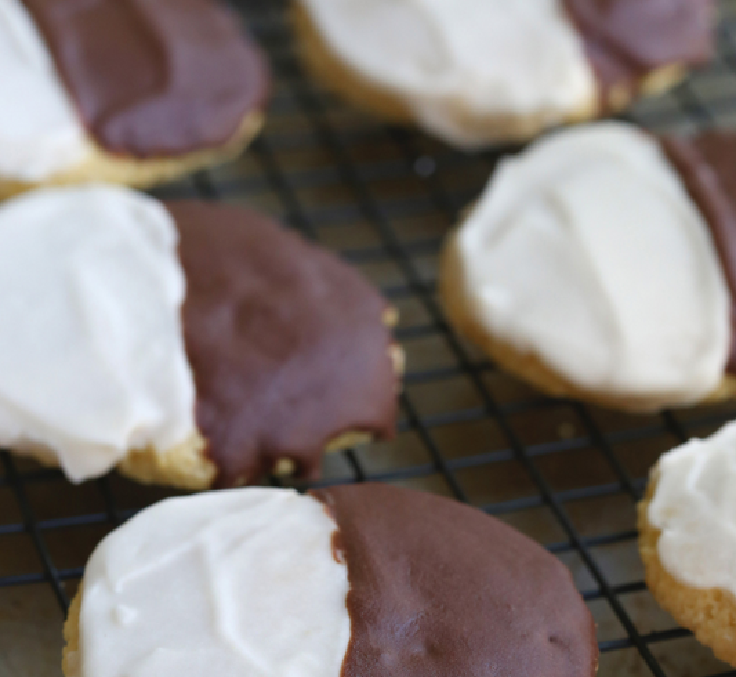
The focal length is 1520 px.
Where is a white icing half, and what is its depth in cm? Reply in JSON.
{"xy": [599, 265], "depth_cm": 26.5}
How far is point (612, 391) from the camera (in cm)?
25.6
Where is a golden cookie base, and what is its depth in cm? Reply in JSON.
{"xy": [530, 361], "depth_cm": 26.2}
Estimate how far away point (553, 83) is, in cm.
30.2
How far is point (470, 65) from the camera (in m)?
0.300
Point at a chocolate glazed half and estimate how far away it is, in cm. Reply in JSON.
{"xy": [278, 343], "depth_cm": 24.8}
